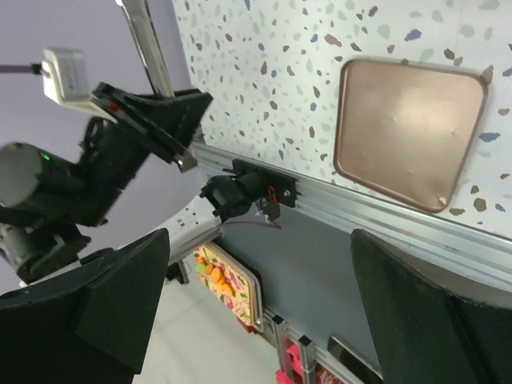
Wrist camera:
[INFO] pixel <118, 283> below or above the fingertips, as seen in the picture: below
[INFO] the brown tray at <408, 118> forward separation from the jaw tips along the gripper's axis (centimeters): 26.1
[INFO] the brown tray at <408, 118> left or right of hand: right
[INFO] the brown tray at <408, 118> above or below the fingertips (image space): above
